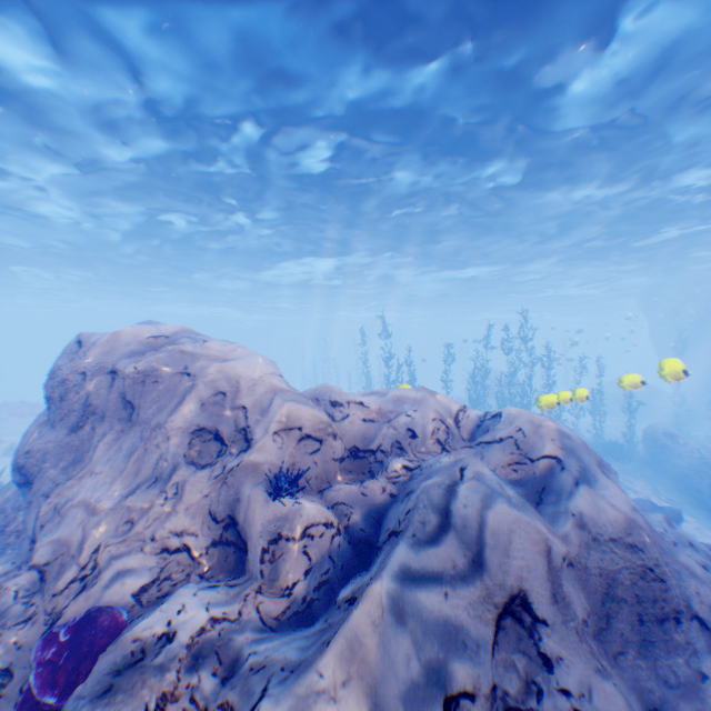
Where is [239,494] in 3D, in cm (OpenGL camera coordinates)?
(-151, -182, -463)

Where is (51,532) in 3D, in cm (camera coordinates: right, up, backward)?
(-426, -249, -499)

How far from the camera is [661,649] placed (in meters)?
3.96

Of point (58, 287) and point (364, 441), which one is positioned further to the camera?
point (58, 287)

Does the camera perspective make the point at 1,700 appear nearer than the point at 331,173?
Yes

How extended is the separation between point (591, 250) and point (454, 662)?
91.9 ft

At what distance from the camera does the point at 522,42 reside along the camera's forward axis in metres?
8.66

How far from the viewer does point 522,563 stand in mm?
3344

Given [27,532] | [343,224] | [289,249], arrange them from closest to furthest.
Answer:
[27,532]
[343,224]
[289,249]

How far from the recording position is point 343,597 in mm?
3660

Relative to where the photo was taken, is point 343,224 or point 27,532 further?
point 343,224

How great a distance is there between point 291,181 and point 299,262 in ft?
41.9

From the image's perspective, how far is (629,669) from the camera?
151 inches

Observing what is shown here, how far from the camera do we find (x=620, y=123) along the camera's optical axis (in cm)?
1152

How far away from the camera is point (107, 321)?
7400cm

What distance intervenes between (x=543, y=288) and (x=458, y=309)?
50.8ft

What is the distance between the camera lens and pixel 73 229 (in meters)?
21.5

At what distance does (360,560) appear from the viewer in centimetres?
484

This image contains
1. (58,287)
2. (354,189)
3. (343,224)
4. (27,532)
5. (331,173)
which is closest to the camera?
(27,532)

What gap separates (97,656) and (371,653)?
2.72 meters

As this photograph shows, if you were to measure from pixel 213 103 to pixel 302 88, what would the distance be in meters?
2.89

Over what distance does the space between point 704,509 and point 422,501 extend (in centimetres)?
1859

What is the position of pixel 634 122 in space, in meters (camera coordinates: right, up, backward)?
(9.00, 7.50, -11.45)
